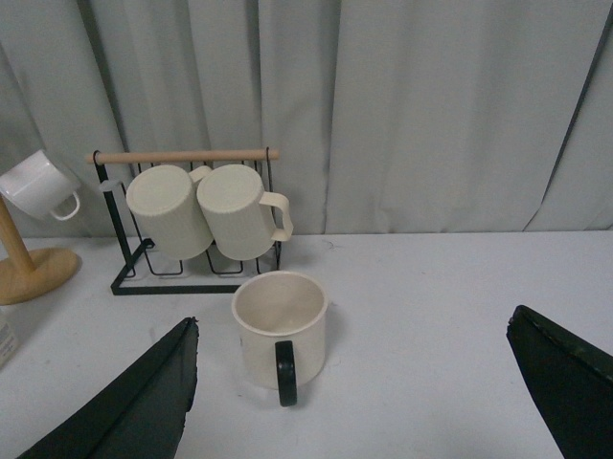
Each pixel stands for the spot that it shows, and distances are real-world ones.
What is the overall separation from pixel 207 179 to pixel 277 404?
25.3 centimetres

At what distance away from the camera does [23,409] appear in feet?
1.206

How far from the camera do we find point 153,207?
0.413 m

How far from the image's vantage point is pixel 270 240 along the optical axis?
47.8 cm

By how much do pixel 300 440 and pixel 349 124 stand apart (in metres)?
0.376

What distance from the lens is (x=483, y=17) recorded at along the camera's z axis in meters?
0.441

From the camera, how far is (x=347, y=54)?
0.454 m

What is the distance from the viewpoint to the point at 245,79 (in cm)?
47.5

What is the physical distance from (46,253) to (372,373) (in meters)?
0.518

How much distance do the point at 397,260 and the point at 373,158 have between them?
15.6cm

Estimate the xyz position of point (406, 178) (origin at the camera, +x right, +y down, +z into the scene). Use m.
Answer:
(0.147, -0.083, 0.565)

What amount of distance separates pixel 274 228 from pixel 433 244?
276 millimetres

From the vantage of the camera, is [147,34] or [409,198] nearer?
[147,34]

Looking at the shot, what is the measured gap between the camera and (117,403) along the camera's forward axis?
70mm

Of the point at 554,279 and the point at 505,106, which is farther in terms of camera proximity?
the point at 554,279

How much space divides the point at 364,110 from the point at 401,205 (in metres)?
0.171

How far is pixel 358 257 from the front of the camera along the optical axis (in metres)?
0.580

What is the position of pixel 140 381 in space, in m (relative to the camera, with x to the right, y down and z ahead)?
(-0.033, 0.029, 0.075)

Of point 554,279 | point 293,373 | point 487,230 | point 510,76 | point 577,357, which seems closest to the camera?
point 577,357

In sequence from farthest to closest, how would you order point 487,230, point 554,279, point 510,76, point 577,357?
point 487,230, point 554,279, point 510,76, point 577,357

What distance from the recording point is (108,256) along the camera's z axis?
59.3 centimetres

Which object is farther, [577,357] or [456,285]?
[456,285]

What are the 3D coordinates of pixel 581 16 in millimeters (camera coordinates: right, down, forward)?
(311, -247, 429)
